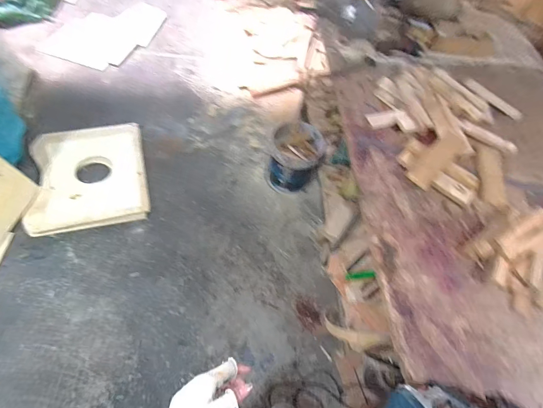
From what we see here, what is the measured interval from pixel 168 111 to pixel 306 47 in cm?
99.5

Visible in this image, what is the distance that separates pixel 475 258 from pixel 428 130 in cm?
45.8

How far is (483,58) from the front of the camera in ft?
4.641

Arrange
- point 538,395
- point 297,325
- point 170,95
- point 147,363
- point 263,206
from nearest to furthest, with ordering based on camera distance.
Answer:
point 538,395 → point 147,363 → point 297,325 → point 263,206 → point 170,95

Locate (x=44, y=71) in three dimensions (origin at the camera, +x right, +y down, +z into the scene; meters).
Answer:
(-1.317, -0.771, 1.797)

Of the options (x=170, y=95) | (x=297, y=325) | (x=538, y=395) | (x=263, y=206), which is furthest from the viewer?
(x=170, y=95)

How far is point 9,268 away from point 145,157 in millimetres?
786

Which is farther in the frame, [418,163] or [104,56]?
[104,56]

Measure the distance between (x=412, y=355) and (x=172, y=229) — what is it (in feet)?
3.920

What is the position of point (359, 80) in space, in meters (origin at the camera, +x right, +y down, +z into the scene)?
(0.345, -0.479, 1.204)

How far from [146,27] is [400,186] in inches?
80.30

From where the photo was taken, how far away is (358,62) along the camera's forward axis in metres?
1.241

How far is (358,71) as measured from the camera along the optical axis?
4.016 feet

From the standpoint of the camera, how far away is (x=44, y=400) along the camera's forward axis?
1147mm

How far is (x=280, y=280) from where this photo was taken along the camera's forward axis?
4.929 feet

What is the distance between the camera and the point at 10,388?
3.766 feet

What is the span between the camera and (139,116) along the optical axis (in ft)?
6.050

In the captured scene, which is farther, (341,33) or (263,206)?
(263,206)

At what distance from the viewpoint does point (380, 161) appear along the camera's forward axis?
97.6 centimetres

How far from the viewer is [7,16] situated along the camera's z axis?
1789mm

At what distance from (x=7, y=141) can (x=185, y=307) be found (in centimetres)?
116.7

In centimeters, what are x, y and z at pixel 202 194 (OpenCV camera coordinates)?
(-37.1, -5.1, 166.0)

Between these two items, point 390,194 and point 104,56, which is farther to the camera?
point 104,56
